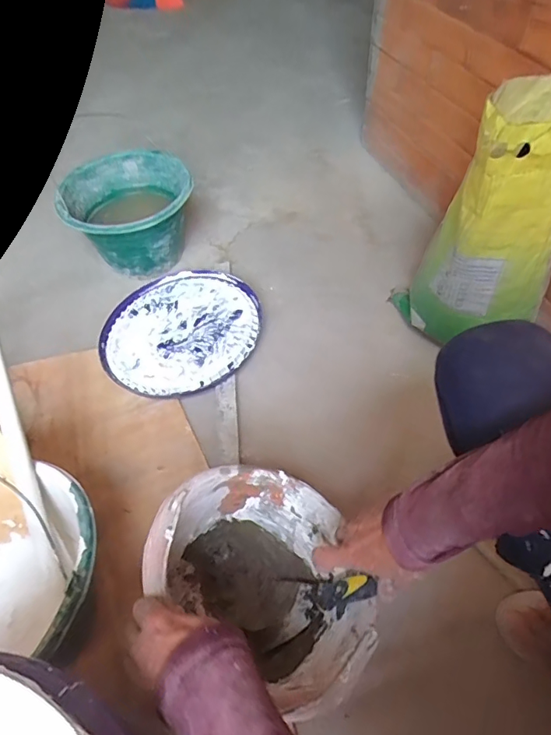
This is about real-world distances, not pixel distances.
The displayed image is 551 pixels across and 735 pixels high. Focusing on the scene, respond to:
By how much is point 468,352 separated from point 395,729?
0.467 metres

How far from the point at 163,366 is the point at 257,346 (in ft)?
0.552

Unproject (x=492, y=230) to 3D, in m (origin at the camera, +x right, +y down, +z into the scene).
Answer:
(0.276, -0.174, 0.612)

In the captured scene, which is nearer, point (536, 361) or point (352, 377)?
point (536, 361)

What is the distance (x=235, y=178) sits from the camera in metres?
1.071

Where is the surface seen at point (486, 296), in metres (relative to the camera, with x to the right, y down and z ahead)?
(0.299, -0.101, 0.682)

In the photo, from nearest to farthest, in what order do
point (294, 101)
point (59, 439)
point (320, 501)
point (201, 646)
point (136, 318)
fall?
point (201, 646)
point (320, 501)
point (59, 439)
point (136, 318)
point (294, 101)

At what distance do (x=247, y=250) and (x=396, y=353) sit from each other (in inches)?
15.11

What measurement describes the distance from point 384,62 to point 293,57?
314 millimetres

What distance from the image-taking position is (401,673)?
1.964 feet

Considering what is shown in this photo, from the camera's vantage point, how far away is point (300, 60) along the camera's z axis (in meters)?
1.144

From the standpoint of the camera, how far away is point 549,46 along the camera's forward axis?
594 millimetres

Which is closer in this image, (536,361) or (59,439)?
(536,361)

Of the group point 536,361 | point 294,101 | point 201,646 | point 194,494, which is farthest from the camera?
point 294,101

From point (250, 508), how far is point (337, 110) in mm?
949

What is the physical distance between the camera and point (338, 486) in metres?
0.725

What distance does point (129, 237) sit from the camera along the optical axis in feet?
2.775

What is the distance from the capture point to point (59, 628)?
0.466 m

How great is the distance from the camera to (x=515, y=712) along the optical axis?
561mm

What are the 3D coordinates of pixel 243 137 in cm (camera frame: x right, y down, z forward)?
(-8.1, -58.9, 123.3)

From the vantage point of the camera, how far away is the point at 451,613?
0.620 metres

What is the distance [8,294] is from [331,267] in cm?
68.6

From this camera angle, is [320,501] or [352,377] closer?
[320,501]
